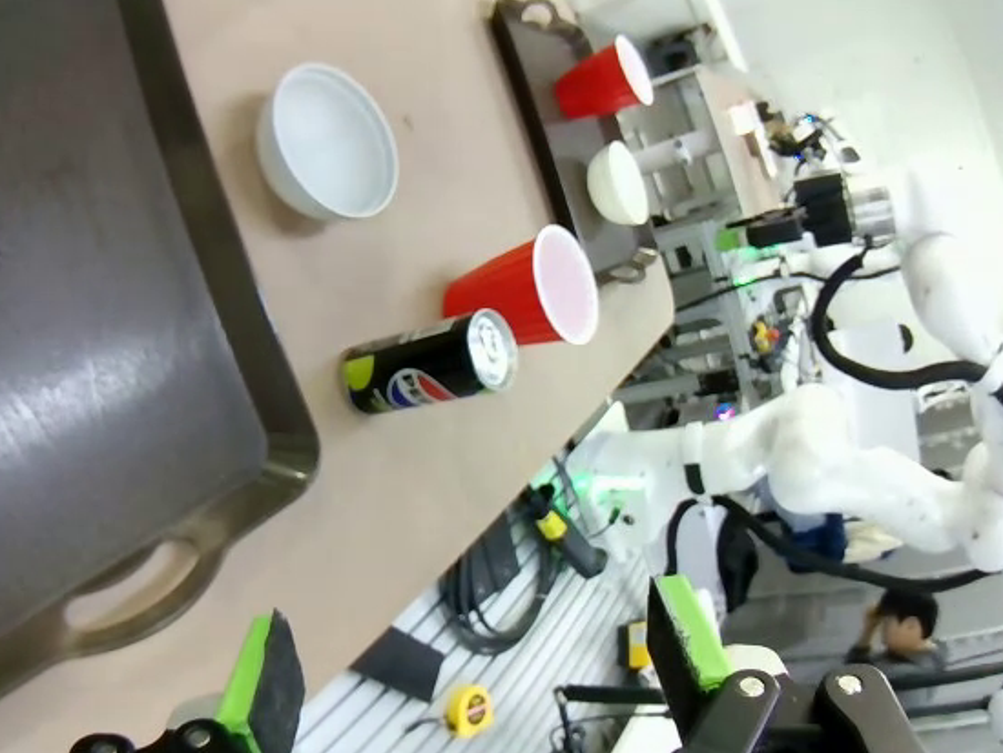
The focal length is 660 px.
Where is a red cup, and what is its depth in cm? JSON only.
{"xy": [538, 285], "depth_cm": 51.9}
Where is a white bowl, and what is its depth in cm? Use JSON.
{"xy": [327, 152], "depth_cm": 48.8}
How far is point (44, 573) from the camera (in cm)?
28.5
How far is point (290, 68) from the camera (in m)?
0.51
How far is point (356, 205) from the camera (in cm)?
48.6
